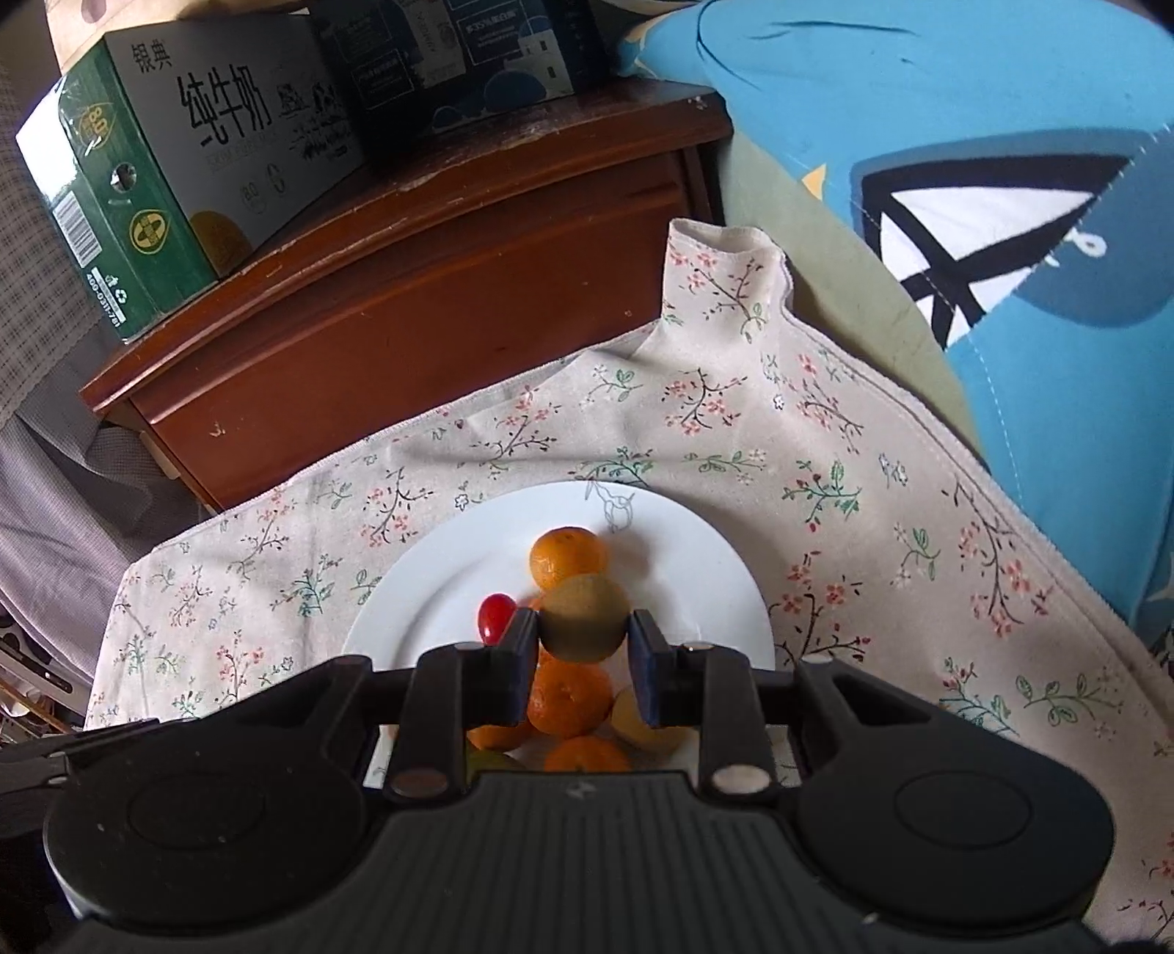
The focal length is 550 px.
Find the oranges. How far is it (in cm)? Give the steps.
Pixel: (569, 559)
Opposite edges: (529, 567), (603, 543)
Span in pixels = √((603 - 529)² + (567 - 543)²) = 78 px
Physical span ≈ 3.5 cm
Depth = focal length · physical span / span in pixels = 550 · 3.5 / 78 = 24.7 cm
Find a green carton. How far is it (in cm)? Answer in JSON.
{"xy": [175, 169], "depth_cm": 21.4}
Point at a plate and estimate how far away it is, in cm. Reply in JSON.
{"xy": [704, 573], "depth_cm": 23.3}
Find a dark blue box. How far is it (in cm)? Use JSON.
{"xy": [469, 66], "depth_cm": 36.9}
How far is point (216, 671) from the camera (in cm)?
28.7
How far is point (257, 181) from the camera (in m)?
0.295
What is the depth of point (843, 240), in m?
0.179
